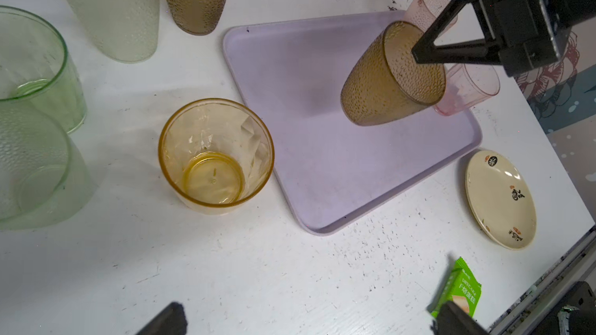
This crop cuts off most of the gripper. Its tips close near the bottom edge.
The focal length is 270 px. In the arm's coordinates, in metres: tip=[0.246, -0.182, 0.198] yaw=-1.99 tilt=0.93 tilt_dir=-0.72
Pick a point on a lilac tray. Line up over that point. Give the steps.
Lilac tray: pixel (344, 167)
Going straight down, the gripper lands at: (233, 297)
Gap right in the picture ≈ 0.124 m
Gap up in the picture ≈ 0.141 m
Picture right, in the arm's axes = (cos(yaw), sin(yaw)) = (cos(-1.99), sin(-1.99)) = (-0.407, -0.913)
Picture up, in the arm's axes = (-sin(yaw), cos(yaw)) = (0.913, -0.407)
Move = gap right * picture right + gap up * picture up = 0.124 * (-0.407, -0.913) + 0.141 * (0.913, -0.407) = (0.078, -0.171) m
Target = tip + move = (0.246, -0.182) + (0.078, -0.171) = (0.324, -0.353) m
Length of the move = sqrt(0.078^2 + (-0.171)^2) = 0.188 m
Lined up to begin with (within 0.02 m)? 0.188 >= 0.02, so no
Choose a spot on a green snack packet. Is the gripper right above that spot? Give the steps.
Green snack packet: pixel (462, 289)
Going straight down, the gripper lands at: (233, 297)
Gap right in the picture ≈ 0.281 m
Gap up in the picture ≈ 0.004 m
Picture right, in the arm's axes = (cos(yaw), sin(yaw)) = (cos(-1.99), sin(-1.99)) = (-0.407, -0.913)
Picture up, in the arm's axes = (-sin(yaw), cos(yaw)) = (0.913, -0.407)
Move = gap right * picture right + gap up * picture up = 0.281 * (-0.407, -0.913) + 0.004 * (0.913, -0.407) = (-0.111, -0.258) m
Target = tip + move = (0.246, -0.182) + (-0.111, -0.258) = (0.135, -0.440) m
Length of the move = sqrt((-0.111)^2 + (-0.258)^2) = 0.281 m
Lined up (within 0.02 m)? 0.281 >= 0.02, so no
